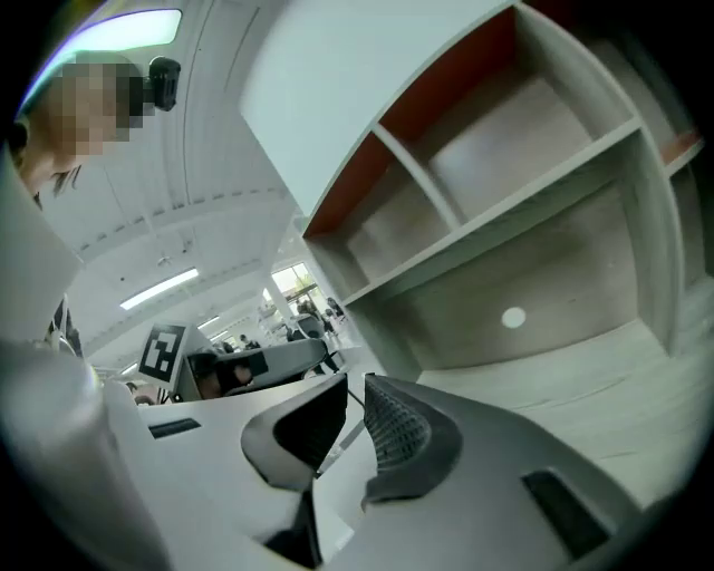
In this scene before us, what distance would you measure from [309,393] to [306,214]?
24.30 inches

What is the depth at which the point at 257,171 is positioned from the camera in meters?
1.66

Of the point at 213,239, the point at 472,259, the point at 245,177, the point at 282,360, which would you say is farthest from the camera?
the point at 213,239

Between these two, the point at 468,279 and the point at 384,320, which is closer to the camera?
the point at 468,279

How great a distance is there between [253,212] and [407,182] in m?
2.62

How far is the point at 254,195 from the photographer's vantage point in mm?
1960

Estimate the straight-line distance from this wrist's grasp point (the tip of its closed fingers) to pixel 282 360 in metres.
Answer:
0.08

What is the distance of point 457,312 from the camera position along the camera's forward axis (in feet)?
1.21

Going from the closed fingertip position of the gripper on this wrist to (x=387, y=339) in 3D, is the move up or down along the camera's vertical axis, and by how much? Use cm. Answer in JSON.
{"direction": "down", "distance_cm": 8.4}

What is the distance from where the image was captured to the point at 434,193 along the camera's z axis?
200mm

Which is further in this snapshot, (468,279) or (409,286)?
(409,286)

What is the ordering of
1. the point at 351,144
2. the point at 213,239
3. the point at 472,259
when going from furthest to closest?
the point at 213,239, the point at 351,144, the point at 472,259

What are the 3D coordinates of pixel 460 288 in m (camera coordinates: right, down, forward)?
(0.232, -0.003, 0.344)

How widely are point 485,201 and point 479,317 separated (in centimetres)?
24.9

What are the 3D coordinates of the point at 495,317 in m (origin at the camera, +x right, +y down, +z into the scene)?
(0.309, 0.061, 0.310)

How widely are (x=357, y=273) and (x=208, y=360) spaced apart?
408 mm

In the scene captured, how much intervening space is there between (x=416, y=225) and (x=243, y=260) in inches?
141.12

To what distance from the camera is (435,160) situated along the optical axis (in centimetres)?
26.8

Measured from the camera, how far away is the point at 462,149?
22.9 centimetres

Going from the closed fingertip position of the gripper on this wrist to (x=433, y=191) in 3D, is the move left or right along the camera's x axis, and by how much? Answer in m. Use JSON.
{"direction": "right", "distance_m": 0.112}

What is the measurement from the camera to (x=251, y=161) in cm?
149.2

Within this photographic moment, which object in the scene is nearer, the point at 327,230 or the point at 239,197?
the point at 327,230

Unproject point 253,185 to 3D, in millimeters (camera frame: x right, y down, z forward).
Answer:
(-1363, -1378, 1812)

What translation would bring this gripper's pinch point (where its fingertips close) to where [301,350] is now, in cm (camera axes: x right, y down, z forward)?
(-4.8, 0.8, 5.2)

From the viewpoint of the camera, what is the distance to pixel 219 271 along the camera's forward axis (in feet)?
8.92

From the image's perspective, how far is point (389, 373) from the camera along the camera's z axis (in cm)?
40.9

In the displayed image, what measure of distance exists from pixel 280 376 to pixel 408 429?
0.417ft
